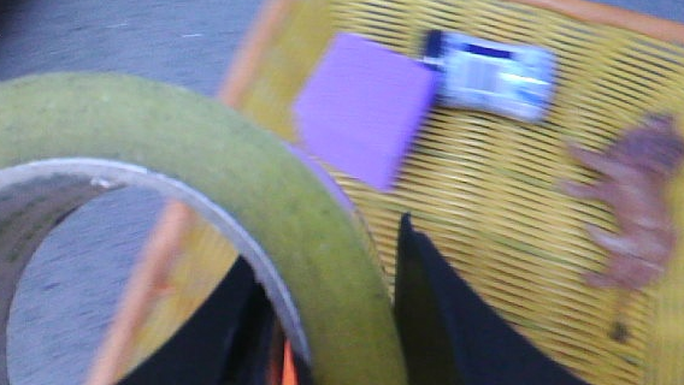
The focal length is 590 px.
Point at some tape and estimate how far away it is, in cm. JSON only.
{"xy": [187, 159], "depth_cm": 9.9}
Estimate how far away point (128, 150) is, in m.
0.099
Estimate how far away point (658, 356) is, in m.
0.333
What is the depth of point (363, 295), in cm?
9.6
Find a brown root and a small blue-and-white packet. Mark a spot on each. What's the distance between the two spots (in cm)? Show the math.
Brown root: at (631, 195), depth ~ 34.7 cm
Small blue-and-white packet: at (493, 76), depth ~ 36.2 cm
Difference across the image ~ 10.3 cm
Depth difference = 36.2 - 34.7 = 1.5 cm
Total distance = sqrt(difference across the image**2 + depth difference**2) = sqrt(10.3**2 + 1.5**2) = 10.4 cm
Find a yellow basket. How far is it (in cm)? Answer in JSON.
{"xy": [295, 4], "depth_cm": 36.0}
